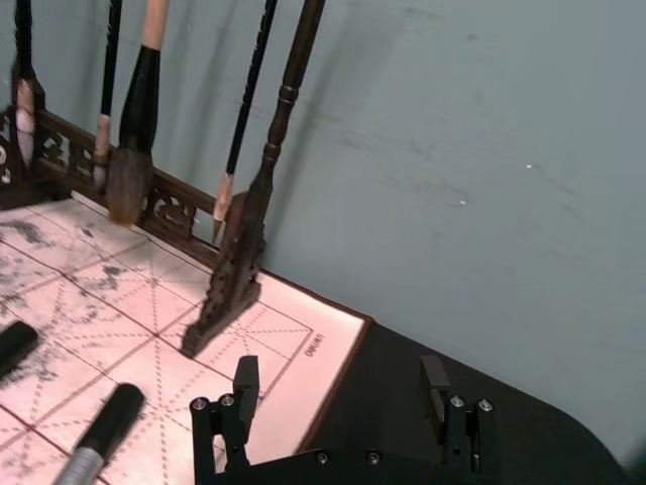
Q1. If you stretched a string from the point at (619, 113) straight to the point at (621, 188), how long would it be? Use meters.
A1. 0.062 meters

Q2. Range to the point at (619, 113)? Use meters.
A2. Roughly 0.321 meters from the viewpoint.

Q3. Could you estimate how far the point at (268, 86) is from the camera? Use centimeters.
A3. Approximately 39.2 centimeters.

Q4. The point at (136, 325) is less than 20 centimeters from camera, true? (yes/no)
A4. no

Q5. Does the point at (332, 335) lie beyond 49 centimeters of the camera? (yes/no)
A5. no

